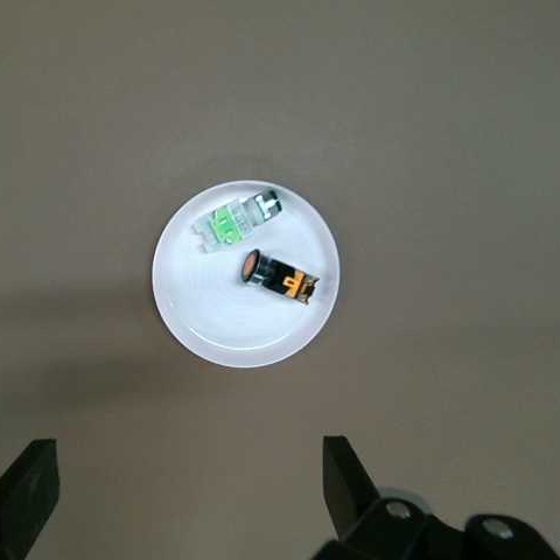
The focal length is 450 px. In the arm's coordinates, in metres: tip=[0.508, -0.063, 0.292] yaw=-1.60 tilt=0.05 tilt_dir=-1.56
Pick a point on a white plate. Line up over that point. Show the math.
White plate: pixel (205, 292)
Going straight down, the gripper lands at: (191, 308)
Gap right in the image: about 0.016 m
Gap up in the image: about 0.016 m
Image right, in the arm's axes = (cos(yaw), sin(yaw)) = (cos(-1.60), sin(-1.60)) = (-0.029, -1.000)
Image up, in the arm's axes = (-sin(yaw), cos(yaw)) = (1.000, -0.029)
Move = gap right * image right + gap up * image up = 0.016 * (-0.029, -1.000) + 0.016 * (1.000, -0.029) = (0.016, -0.016) m
Target = tip + move = (0.508, -0.063) + (0.016, -0.016) = (0.524, -0.079) m
Distance to move = sqrt(0.016^2 + (-0.016)^2) = 0.023 m
Lined up before the move (within 0.02 m)? 0.023 >= 0.02, so no
